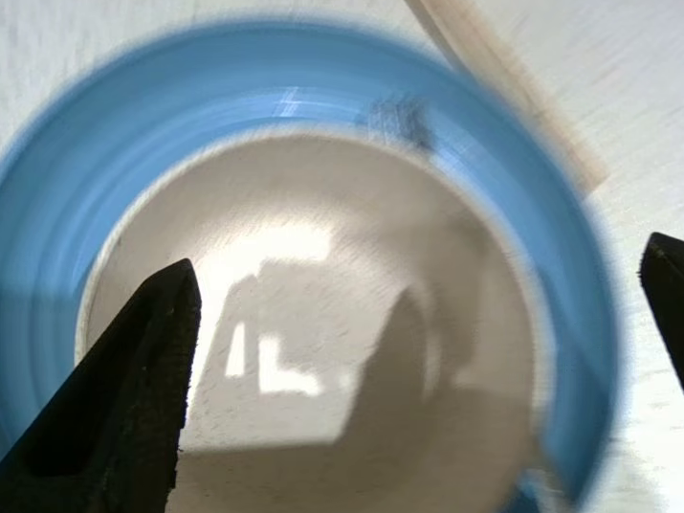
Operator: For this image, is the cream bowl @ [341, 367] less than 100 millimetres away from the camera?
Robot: no
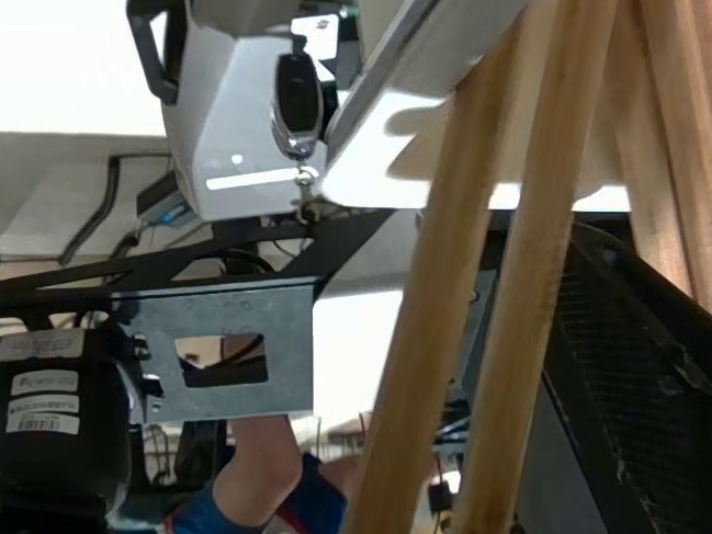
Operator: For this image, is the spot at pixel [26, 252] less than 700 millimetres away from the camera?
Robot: no
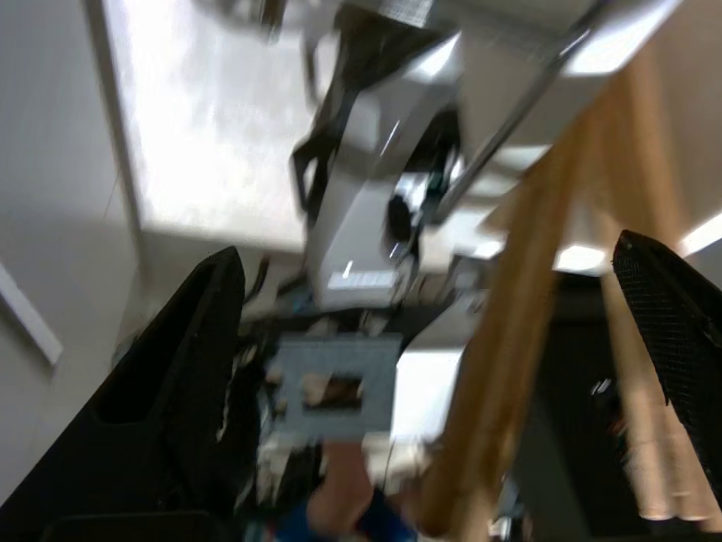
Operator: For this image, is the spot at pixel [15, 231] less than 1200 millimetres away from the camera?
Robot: yes
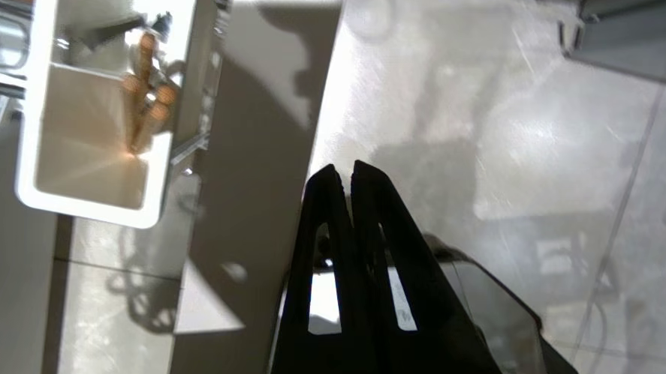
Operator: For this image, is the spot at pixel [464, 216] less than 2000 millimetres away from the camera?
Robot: yes
